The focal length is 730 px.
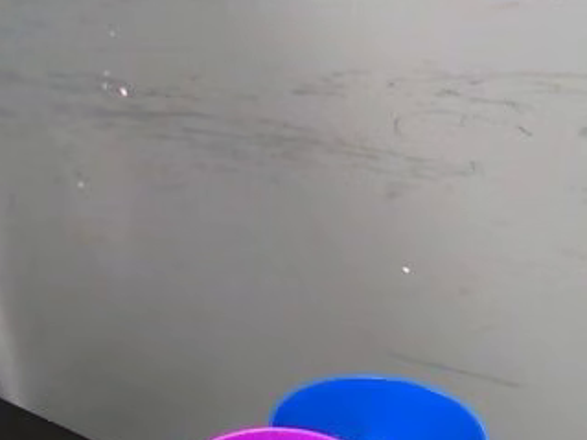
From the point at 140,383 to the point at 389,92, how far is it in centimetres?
50.9

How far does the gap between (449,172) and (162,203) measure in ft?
1.055

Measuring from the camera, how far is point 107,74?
76.8 cm

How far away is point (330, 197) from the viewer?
0.676 m

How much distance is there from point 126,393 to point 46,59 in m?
0.431

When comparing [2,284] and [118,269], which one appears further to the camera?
[2,284]

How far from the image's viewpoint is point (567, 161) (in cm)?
56.4

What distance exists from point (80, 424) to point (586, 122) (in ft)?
2.591

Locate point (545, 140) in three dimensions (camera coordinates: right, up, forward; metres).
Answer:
(0.187, 0.058, 0.568)

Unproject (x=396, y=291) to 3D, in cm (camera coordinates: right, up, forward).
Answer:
(9.3, -6.6, 67.2)

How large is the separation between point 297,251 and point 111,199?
0.808 ft

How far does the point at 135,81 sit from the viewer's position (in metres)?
0.752

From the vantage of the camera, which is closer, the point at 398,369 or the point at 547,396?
the point at 547,396

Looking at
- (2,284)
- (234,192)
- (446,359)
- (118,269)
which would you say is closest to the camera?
(446,359)

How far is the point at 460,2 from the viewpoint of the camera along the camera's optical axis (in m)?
0.568

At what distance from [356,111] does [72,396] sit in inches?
24.47

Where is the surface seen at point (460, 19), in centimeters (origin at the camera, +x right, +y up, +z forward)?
(12.5, 15.0, 57.2)

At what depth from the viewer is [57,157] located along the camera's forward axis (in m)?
0.848

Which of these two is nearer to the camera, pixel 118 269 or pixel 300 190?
pixel 300 190

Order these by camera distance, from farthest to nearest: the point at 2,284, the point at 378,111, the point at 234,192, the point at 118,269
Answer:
the point at 2,284 → the point at 118,269 → the point at 234,192 → the point at 378,111

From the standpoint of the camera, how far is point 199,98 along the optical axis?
2.346ft

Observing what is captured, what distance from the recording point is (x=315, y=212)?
68.9cm

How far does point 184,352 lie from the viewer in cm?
84.4
